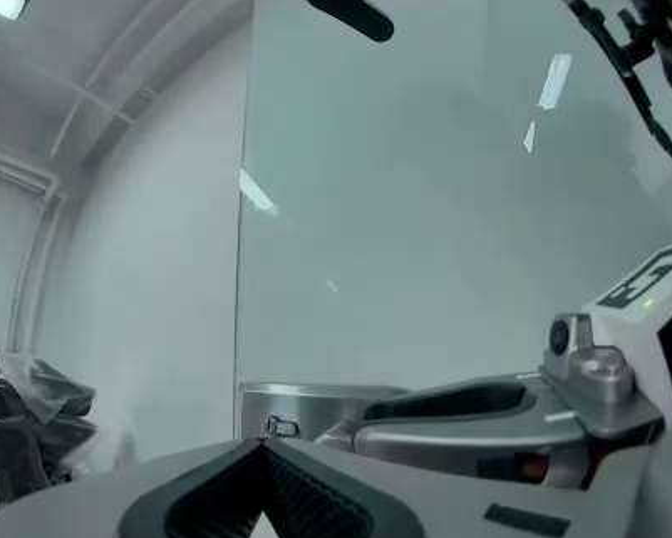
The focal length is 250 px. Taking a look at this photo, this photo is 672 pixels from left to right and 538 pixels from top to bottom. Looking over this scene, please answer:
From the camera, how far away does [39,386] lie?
0.445 metres

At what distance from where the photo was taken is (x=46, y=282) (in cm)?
158.8

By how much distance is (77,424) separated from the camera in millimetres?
575

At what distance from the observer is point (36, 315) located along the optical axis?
1408 mm

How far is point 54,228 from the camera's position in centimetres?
175.2

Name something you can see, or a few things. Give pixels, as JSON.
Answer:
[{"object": "glass door", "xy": [429, 223]}]

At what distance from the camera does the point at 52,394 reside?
478mm

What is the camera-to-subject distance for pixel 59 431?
1.613ft

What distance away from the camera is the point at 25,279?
1.387 meters
